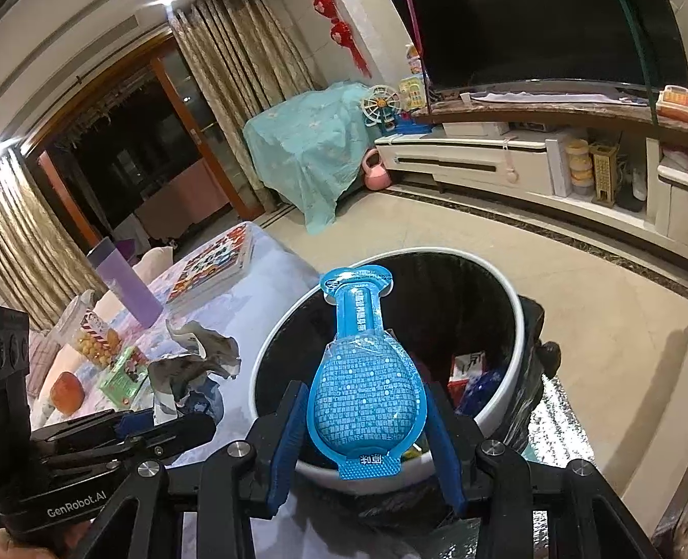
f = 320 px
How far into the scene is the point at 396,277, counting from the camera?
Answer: The depth of the point at 396,277 is 0.284 m.
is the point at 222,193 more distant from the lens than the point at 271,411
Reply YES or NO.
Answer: YES
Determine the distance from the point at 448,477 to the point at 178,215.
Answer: The Euclidean distance from the point at 448,477 to the point at 178,215 measures 4.174 m.
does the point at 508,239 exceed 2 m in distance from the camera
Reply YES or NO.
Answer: NO
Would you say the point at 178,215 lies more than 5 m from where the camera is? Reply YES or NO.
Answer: NO
